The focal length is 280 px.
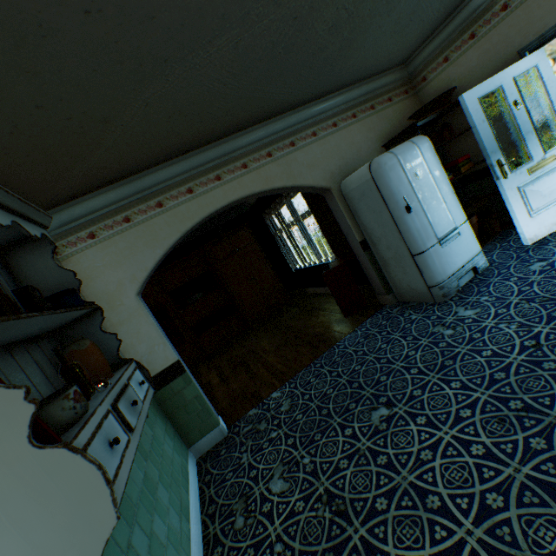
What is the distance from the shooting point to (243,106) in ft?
9.95

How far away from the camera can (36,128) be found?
1848 mm

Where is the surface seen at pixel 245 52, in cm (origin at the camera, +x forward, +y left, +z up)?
(225, 26, 183)

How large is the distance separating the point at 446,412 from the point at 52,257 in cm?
306

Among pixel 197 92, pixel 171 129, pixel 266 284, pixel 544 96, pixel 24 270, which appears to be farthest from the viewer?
pixel 266 284

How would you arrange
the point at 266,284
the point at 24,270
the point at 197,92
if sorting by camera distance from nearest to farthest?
the point at 24,270 < the point at 197,92 < the point at 266,284

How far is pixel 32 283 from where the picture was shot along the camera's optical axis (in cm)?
186

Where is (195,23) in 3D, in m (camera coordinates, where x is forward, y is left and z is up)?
(1.76, 0.52, 1.61)

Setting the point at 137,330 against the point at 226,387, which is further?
the point at 226,387

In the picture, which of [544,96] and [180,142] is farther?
[544,96]

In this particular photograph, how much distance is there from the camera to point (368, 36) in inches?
121

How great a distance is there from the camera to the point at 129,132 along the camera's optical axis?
241cm

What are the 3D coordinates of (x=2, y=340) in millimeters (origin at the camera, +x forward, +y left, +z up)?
(1200, 1191, -268)

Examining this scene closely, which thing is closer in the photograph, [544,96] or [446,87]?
[544,96]

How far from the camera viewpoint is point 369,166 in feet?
11.5

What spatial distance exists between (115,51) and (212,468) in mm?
3660

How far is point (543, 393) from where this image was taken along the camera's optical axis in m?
1.86

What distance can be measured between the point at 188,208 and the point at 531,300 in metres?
3.85

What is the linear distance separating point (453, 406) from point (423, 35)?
4.73 metres

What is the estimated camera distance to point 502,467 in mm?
1599

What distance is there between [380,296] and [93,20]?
172 inches

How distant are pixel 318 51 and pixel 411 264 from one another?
268cm

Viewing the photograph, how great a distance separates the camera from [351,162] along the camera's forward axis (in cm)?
426
